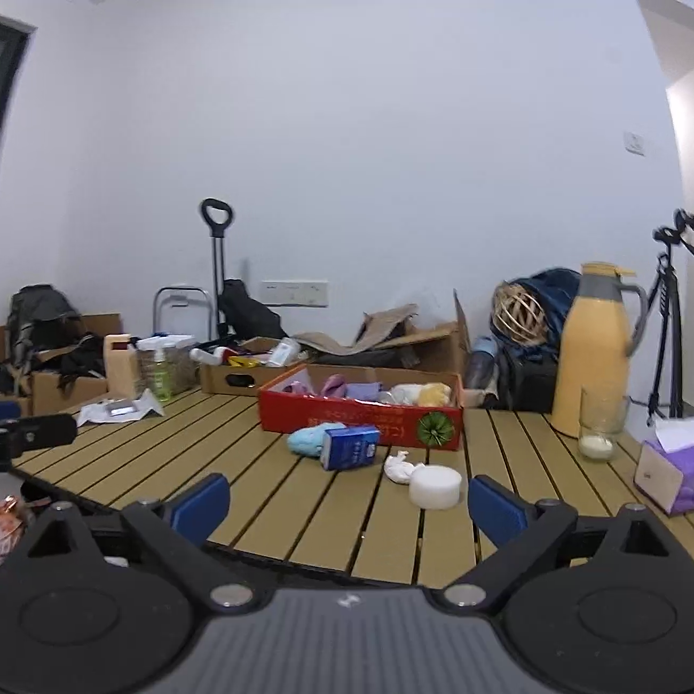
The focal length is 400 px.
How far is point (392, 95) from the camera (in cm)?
114.0
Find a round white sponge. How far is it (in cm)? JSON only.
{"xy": [433, 488], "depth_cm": 42.2}
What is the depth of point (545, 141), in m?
1.071
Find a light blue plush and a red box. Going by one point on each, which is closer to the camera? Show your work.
Light blue plush: at (306, 442), depth ≈ 54.6 cm
Red box: at (285, 413), depth ≈ 62.9 cm
Depths: 54.6 < 62.9
Answer: light blue plush
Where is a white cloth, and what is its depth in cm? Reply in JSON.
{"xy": [397, 468], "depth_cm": 48.7}
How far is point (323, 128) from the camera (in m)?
1.218
